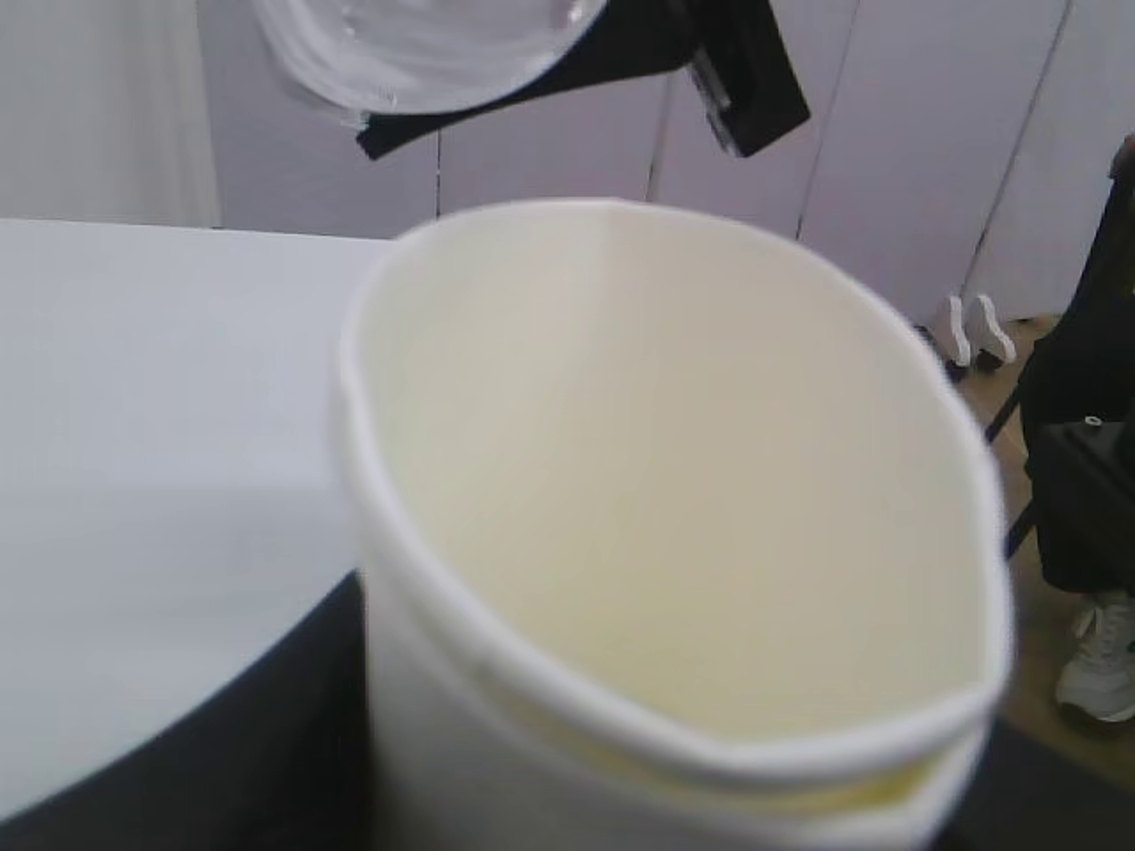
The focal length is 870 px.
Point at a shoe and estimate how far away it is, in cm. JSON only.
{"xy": [1102, 656], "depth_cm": 116.5}
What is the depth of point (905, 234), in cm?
181.7
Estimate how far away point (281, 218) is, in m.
1.506
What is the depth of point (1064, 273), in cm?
196.3
